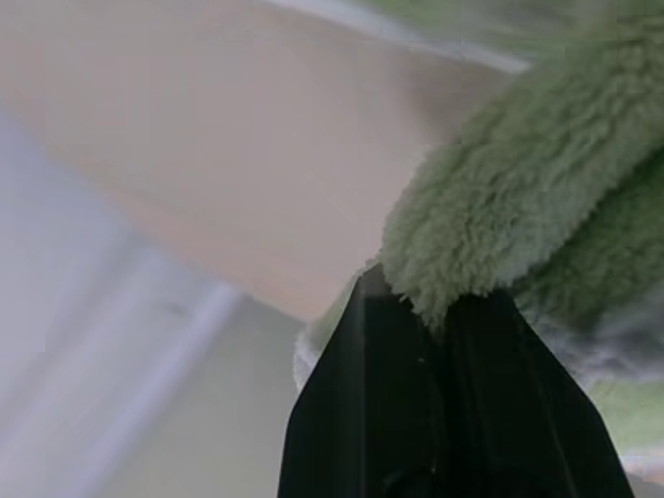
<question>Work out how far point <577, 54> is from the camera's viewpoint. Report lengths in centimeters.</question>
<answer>6.9 centimeters</answer>
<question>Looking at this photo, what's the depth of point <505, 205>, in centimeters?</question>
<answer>7.3 centimeters</answer>
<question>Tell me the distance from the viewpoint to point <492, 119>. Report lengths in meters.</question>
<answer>0.074 meters</answer>
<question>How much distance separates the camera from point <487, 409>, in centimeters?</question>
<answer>6.6 centimeters</answer>
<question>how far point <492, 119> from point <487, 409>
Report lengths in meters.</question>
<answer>0.033 meters</answer>
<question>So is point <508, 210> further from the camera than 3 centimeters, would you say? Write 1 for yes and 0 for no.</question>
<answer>1</answer>
